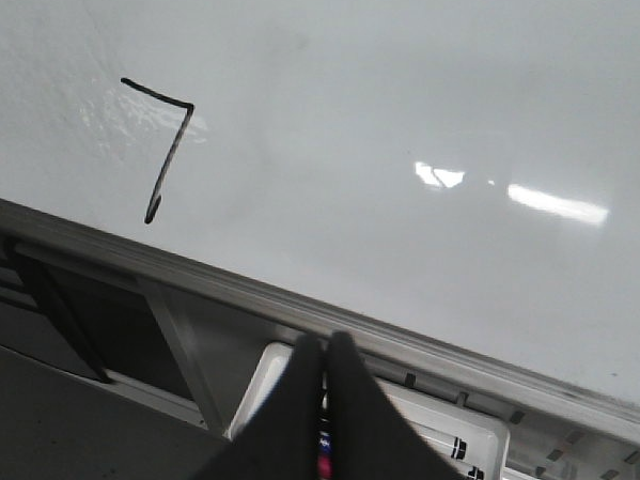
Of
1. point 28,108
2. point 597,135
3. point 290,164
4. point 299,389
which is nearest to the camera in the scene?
point 299,389

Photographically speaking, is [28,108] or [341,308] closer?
[341,308]

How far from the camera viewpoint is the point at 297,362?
0.098 metres

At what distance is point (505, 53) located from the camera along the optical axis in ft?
0.808

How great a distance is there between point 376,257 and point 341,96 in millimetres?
87

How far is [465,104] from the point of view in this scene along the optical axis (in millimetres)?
256

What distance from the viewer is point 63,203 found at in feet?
1.100

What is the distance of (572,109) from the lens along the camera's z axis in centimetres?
24.2

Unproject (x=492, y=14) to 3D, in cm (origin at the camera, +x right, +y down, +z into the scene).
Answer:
(8.1, -10.6, 24.5)

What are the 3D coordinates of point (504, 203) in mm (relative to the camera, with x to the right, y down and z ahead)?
(92, -18, 258)

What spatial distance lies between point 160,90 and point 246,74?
0.178 feet

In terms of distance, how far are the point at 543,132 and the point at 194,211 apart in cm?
19.3

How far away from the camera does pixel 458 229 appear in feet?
0.876

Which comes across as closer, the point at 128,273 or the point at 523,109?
the point at 523,109

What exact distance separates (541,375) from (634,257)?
0.241 feet

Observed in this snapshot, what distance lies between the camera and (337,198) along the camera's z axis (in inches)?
11.15

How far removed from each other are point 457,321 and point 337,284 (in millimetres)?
67

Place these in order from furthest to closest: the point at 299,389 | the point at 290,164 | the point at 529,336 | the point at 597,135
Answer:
the point at 290,164 > the point at 529,336 > the point at 597,135 > the point at 299,389

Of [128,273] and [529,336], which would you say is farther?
[128,273]

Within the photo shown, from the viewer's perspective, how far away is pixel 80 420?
3.681 ft

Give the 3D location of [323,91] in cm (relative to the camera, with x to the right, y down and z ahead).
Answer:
(0.2, -7.9, 27.5)

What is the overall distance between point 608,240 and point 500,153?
0.064 m

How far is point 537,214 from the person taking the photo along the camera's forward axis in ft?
0.836
